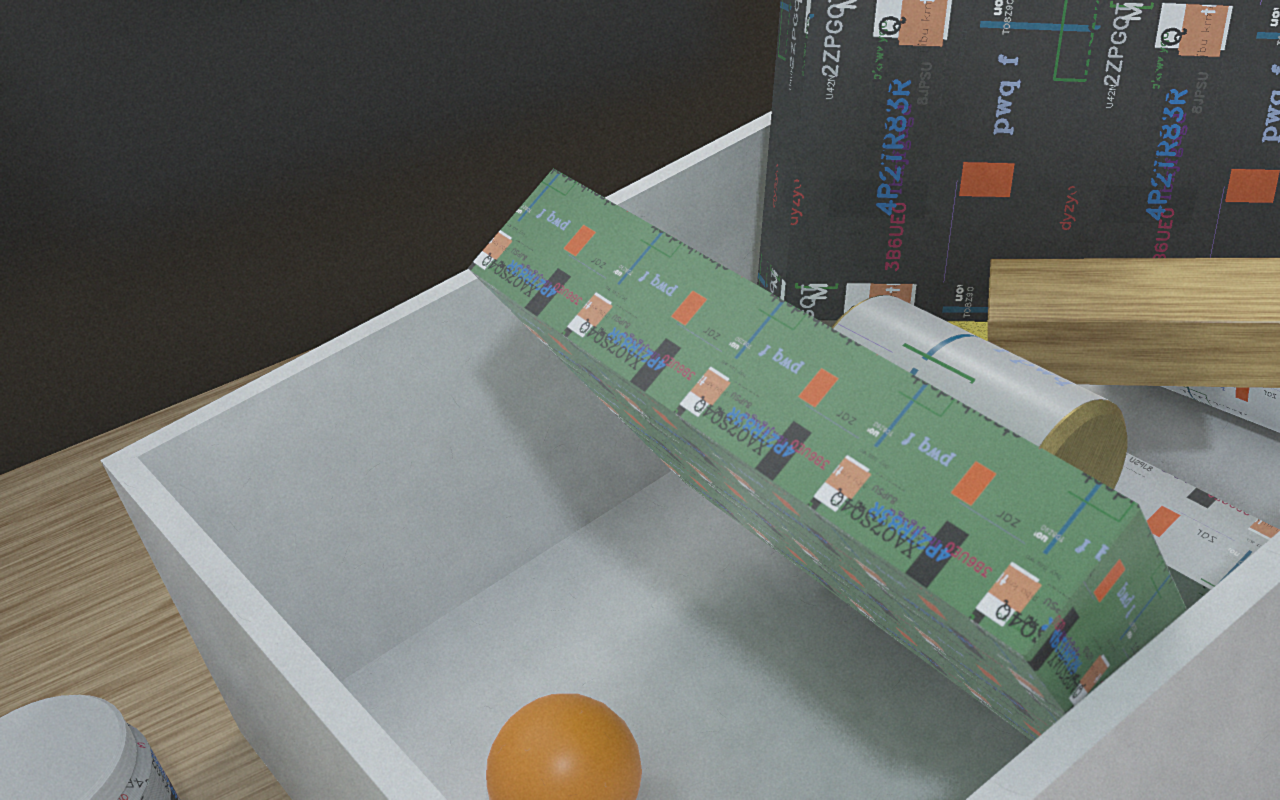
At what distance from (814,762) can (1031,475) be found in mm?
247

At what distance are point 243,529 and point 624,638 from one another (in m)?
0.189

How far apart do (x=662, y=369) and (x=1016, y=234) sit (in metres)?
0.276

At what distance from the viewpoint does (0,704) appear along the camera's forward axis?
0.761m

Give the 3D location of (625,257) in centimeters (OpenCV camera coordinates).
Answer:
(-0.5, -5.2, 52.4)

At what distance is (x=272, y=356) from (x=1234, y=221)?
0.634m

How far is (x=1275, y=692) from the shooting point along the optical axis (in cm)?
44.4

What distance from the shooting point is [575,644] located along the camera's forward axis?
703mm

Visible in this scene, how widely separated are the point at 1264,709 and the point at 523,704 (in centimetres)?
34.5

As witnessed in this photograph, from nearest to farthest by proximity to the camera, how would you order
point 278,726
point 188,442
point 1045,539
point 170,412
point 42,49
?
point 1045,539
point 278,726
point 188,442
point 42,49
point 170,412

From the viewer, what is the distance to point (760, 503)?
20.99 inches

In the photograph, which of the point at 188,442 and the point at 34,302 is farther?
the point at 34,302

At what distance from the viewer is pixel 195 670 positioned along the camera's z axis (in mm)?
751

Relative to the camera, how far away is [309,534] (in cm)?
67.4

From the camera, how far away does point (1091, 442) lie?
0.546 m

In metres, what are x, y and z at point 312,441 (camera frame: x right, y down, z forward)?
(-0.151, 0.019, 0.658)

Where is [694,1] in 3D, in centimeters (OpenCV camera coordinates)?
(3.9, -28.8, 102.7)

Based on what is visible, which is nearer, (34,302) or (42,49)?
(42,49)

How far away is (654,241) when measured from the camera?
0.521 m

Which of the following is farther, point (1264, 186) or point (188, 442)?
point (1264, 186)

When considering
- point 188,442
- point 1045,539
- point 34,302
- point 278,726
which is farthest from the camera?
point 34,302

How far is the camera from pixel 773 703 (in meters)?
0.645

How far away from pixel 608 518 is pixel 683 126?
397 millimetres
